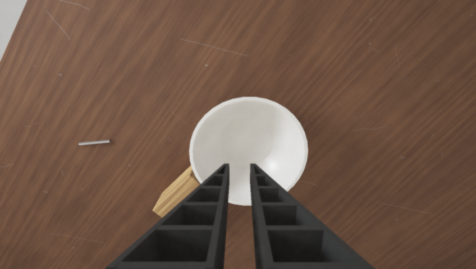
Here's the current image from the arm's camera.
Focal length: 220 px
The lateral shift required before the jaws line up with the driver bit seen at x=95, y=142 is 6 in to the left.
Measured sideways from the fingers, the position of pixel x=334, y=205 is 5 in to the right.
Measured from the fingertips, the bowl seen at x=248, y=143 is 4 in away.
In this image, pixel x=44, y=105 sits on the gripper's left.
